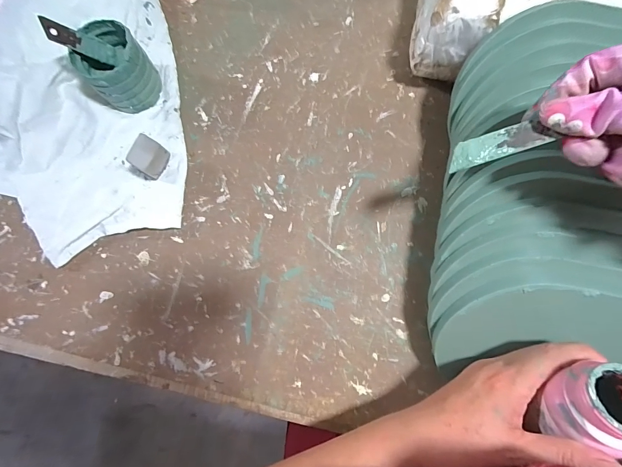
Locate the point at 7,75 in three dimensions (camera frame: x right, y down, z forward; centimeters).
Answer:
(-30.2, -15.7, 32.8)

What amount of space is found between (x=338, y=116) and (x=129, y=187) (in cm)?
24.1

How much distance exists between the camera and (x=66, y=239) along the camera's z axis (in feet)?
1.115

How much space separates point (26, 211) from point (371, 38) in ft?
1.393

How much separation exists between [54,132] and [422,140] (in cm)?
40.3

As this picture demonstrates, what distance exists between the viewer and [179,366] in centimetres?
33.2

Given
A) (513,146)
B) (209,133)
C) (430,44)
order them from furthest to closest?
(209,133), (430,44), (513,146)

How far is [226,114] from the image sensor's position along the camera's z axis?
0.375 m

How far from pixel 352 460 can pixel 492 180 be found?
0.792ft

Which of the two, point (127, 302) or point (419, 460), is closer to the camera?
point (419, 460)

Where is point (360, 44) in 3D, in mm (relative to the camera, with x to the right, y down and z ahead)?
(59, -224, 390)

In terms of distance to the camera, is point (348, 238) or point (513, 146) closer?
point (513, 146)

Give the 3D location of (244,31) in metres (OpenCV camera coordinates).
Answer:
(-0.079, -0.241, 0.392)

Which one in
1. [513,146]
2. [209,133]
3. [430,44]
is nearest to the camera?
[513,146]

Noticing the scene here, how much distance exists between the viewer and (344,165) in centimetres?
36.6

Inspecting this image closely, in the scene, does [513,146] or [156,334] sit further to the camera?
[156,334]

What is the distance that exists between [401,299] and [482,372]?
0.106 metres

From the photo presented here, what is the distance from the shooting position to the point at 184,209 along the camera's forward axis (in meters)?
0.354

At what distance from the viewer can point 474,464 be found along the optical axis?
0.222m

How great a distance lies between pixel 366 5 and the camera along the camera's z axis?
0.399 m

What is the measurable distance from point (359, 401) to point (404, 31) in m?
0.417

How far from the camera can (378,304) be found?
1.116 ft

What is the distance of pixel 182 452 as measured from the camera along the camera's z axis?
4.021 ft
